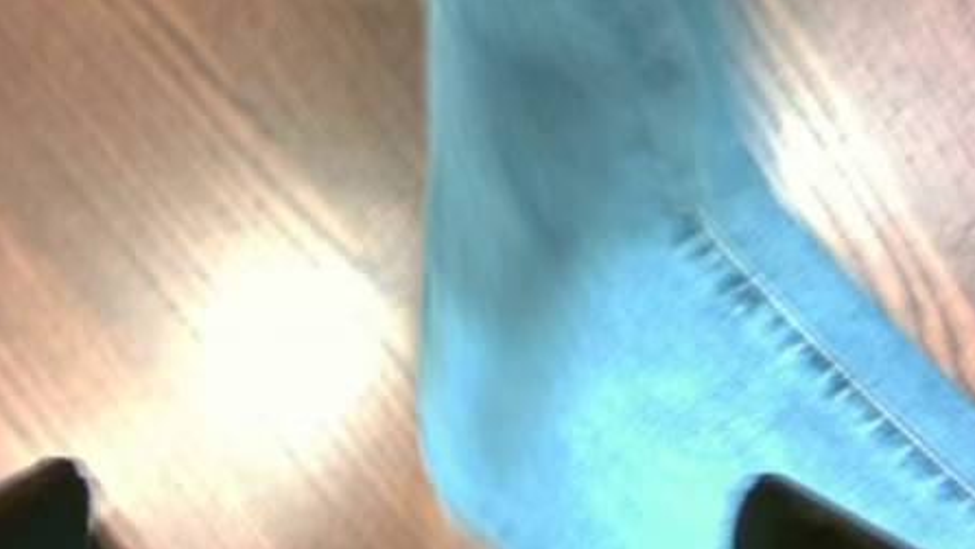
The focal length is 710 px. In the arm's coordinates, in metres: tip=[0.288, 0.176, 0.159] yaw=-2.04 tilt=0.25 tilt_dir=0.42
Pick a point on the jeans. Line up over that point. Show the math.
Jeans: at (665, 359)
Spot straight below the gripper: (508, 210)
Error right in the picture ≈ 0.059 m
Error up in the picture ≈ -0.052 m
Picture right, in the arm's axes = (cos(yaw), sin(yaw)) = (cos(-2.04), sin(-2.04)) = (-0.452, -0.892)
Picture up, in the arm's axes = (-sin(yaw), cos(yaw)) = (0.892, -0.452)
Move = error right * picture right + error up * picture up = 0.059 * (-0.452, -0.892) + (-0.052) * (0.892, -0.452) = (-0.073, -0.029) m
Goal = tip + move = (0.288, 0.176) + (-0.073, -0.029) = (0.215, 0.147) m
Distance to move = sqrt((-0.073)^2 + (-0.029)^2) = 0.079 m
Lined up already (within 0.02 m)? 0.079 >= 0.02, so no
